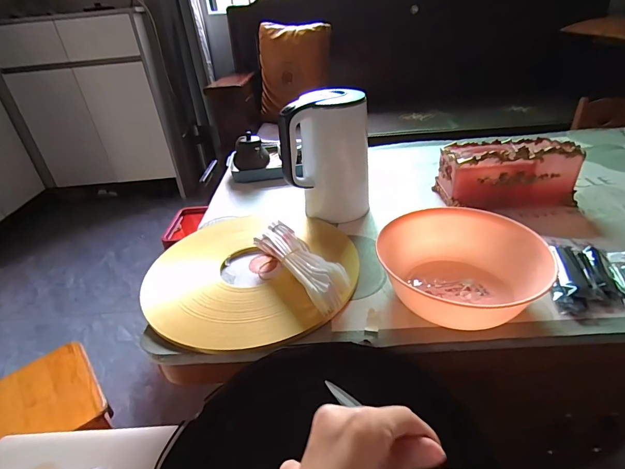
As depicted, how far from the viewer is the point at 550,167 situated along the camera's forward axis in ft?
2.452

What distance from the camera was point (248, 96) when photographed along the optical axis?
1763mm

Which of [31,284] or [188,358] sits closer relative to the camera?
[188,358]

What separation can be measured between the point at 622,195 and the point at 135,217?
7.155 feet

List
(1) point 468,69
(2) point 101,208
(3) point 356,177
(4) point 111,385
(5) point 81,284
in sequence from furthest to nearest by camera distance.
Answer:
(2) point 101,208
(1) point 468,69
(5) point 81,284
(4) point 111,385
(3) point 356,177

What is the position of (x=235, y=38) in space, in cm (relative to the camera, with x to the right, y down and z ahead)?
(-43.5, -111.1, 206.8)

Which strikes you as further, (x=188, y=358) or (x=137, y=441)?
(x=137, y=441)

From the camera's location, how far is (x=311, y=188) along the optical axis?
765 millimetres

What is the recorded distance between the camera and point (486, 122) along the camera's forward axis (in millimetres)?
1848

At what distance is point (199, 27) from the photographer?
77.05 inches

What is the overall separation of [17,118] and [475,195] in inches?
96.34

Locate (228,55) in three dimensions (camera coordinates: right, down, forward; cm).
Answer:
(-50.3, -107.9, 220.0)

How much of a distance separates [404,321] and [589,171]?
728 mm

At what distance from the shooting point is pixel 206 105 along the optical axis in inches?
83.94

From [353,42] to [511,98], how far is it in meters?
0.890

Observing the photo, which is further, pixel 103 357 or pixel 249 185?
pixel 103 357

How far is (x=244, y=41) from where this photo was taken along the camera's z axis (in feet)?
6.799

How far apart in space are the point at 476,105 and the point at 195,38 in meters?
1.547

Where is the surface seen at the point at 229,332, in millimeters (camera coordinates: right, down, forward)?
(-125, 147, 551)

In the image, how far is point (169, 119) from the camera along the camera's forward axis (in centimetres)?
207.5

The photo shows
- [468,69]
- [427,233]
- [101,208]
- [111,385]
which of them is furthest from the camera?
[101,208]

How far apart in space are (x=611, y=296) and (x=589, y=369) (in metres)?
0.169

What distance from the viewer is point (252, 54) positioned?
82.05 inches
